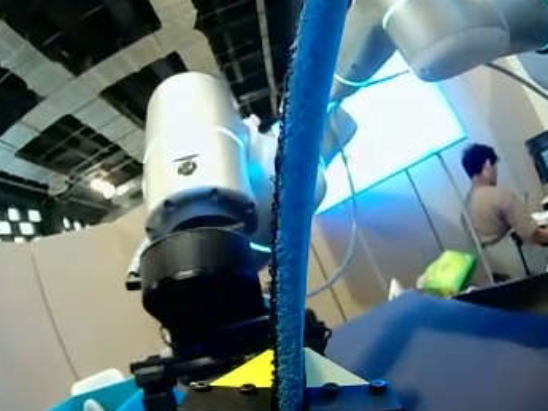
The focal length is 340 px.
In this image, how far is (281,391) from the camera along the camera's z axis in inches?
2.92

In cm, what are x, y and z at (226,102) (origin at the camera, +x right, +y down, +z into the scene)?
(-4.8, -10.4, 32.6)

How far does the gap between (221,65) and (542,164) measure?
21.118 ft

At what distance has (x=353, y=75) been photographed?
0.47 m

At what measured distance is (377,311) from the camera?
0.91 meters

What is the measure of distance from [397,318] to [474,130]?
1.91m

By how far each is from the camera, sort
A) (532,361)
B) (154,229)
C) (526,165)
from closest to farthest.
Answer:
(154,229), (532,361), (526,165)

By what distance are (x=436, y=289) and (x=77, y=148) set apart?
8.14 m

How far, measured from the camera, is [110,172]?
8.18 metres

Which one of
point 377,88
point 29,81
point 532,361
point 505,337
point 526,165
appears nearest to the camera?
point 532,361

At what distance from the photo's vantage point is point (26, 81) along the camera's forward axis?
4444 mm

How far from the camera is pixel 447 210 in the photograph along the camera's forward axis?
6.269 ft

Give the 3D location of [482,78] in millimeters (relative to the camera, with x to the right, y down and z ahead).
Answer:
(1591, -1012, 2112)

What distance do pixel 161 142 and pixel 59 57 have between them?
612.4cm

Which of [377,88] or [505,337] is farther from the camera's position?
[377,88]

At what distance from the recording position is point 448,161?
1.82 metres

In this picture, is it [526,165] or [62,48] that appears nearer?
[526,165]

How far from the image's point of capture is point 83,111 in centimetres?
589.8

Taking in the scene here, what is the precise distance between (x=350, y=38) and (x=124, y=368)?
8.487ft

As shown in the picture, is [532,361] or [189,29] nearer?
[532,361]

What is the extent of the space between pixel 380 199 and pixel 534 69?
168.6 centimetres

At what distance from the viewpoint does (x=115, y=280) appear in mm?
2424

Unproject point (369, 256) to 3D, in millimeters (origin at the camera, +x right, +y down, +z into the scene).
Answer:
(606, 322, 2068)
